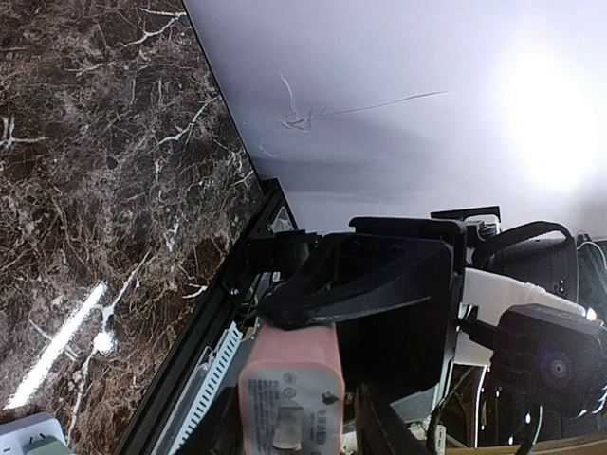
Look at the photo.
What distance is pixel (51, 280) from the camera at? Approx. 0.266 m
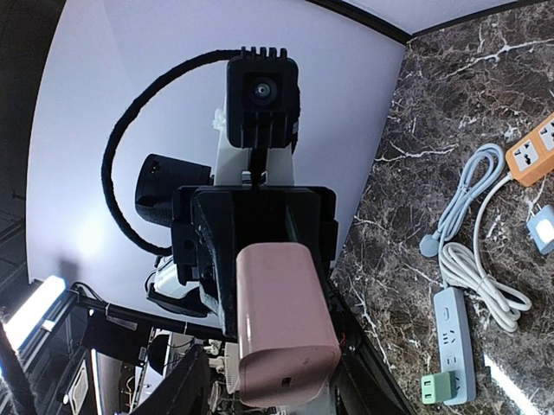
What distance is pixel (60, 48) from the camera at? Approx. 0.573 m
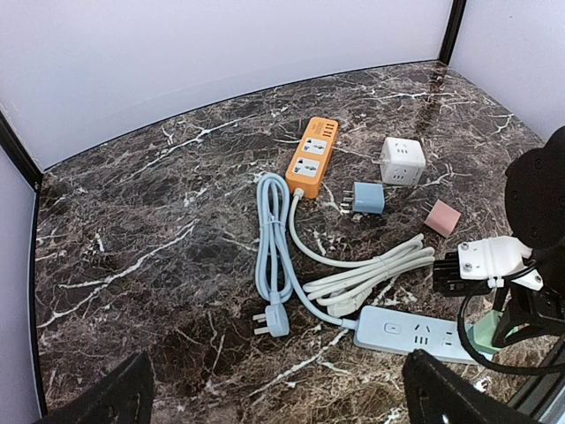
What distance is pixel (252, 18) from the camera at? Approx. 0.518 m
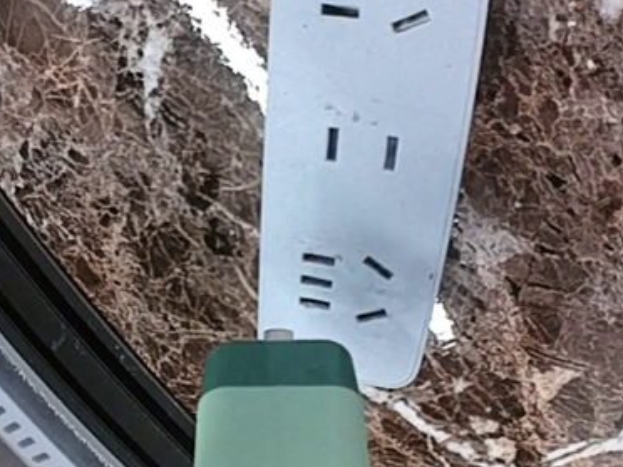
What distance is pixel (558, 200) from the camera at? Approx. 0.143 m
